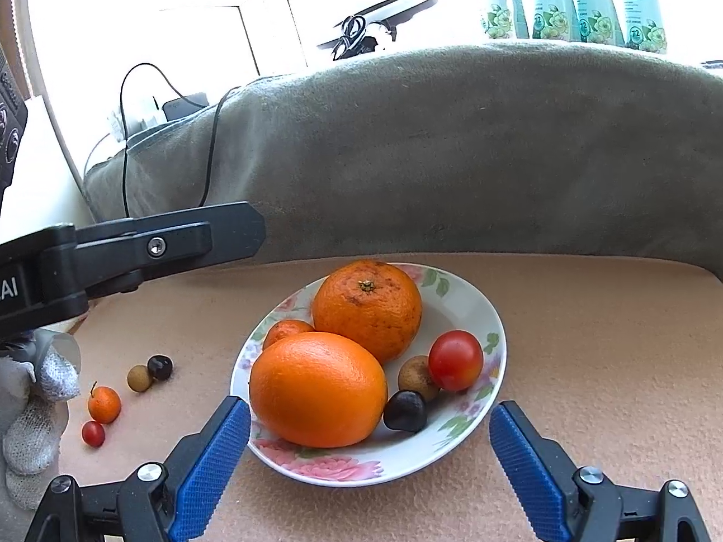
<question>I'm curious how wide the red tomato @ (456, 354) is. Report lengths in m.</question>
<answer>0.029m</answer>
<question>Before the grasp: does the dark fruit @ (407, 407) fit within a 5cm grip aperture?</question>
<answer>Yep</answer>
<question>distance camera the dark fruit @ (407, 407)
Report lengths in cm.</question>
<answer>17.7cm</answer>
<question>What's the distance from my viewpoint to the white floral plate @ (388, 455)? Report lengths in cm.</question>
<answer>16.6cm</answer>
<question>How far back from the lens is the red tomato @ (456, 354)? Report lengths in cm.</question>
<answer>17.5cm</answer>
